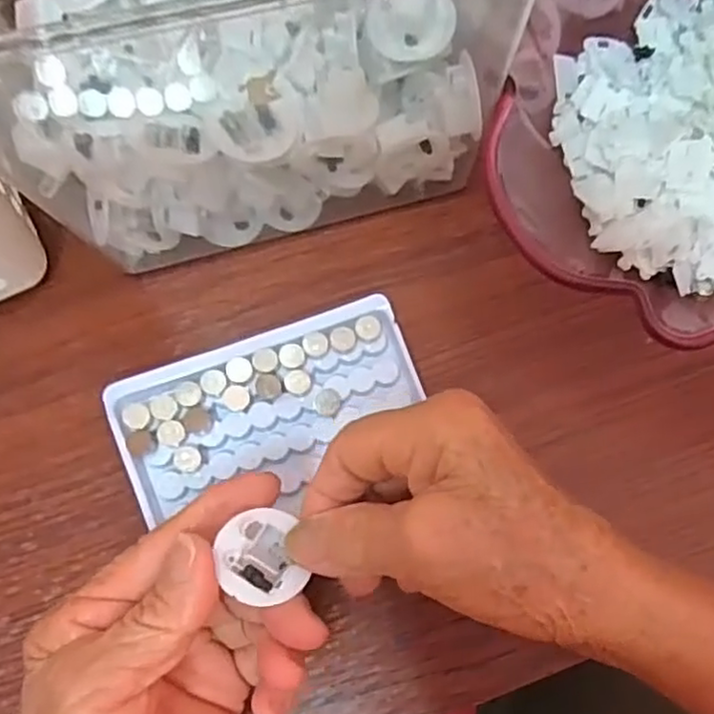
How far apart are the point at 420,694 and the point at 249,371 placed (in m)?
0.165

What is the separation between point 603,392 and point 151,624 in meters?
0.226

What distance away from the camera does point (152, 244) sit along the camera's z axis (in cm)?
33.3

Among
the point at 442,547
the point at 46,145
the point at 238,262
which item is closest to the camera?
the point at 442,547

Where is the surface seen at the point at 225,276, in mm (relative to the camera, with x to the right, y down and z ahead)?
(-57, -33, 348)

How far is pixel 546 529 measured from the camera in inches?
6.98

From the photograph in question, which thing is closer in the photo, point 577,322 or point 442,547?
point 442,547

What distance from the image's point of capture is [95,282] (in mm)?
350

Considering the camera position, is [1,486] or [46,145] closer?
[46,145]

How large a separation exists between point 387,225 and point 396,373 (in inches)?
3.24

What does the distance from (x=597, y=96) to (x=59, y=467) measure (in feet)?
1.003

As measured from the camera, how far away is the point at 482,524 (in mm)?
180

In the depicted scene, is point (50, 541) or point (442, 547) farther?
point (50, 541)

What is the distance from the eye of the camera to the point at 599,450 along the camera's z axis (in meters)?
0.309

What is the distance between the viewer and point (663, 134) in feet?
1.052

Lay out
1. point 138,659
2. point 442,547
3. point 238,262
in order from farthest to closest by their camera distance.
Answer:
point 238,262 → point 138,659 → point 442,547

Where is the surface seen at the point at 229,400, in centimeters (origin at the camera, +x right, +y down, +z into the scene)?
(-5.2, 2.2, 30.4)

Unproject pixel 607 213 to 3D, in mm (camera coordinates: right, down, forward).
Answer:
(119, -65, 313)

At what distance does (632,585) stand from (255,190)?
0.228m

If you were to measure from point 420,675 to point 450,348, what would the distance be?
15.8cm

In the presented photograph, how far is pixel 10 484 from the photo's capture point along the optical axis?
31.6cm

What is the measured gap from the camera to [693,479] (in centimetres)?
29.7

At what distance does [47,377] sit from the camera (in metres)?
0.333
